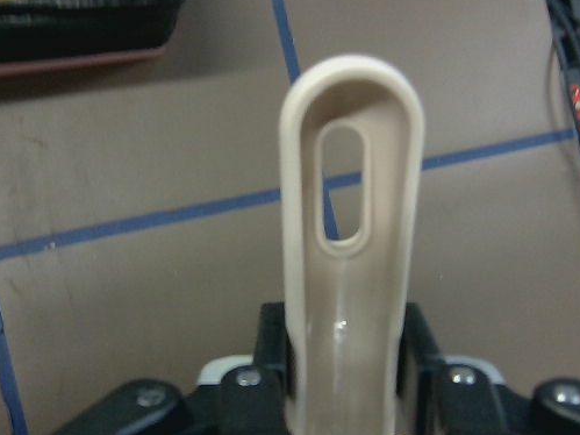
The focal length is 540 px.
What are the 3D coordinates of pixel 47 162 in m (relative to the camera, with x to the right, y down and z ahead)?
(-0.164, -0.037, 0.367)

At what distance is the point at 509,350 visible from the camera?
0.434m

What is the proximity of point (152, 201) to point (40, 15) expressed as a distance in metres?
0.135

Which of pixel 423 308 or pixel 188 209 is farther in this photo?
pixel 423 308

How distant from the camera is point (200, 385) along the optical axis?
0.117 meters

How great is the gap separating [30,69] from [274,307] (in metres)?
0.299

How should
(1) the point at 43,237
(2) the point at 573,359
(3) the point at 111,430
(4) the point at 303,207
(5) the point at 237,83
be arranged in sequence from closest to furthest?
1. (3) the point at 111,430
2. (4) the point at 303,207
3. (1) the point at 43,237
4. (5) the point at 237,83
5. (2) the point at 573,359

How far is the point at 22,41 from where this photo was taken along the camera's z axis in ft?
1.099

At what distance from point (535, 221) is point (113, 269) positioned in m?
0.340

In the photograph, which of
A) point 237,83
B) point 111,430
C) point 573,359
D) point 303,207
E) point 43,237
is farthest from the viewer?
point 573,359

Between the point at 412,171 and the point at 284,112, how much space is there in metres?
0.033

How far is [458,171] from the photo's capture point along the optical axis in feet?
1.453

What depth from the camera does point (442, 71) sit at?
45.7cm

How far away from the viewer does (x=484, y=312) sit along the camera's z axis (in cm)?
43.1

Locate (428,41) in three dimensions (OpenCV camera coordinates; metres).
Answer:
(0.118, -0.151, 0.457)

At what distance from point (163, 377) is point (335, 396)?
24.0 cm

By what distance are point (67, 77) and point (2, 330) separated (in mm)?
177

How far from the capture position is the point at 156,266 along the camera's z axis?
37.6 cm

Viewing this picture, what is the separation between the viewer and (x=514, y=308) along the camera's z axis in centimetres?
43.8

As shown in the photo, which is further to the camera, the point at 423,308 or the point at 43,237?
the point at 423,308

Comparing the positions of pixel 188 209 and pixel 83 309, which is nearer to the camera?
pixel 83 309

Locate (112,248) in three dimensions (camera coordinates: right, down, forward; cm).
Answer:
(-12.2, 2.1, 37.2)

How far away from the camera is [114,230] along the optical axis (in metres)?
0.374
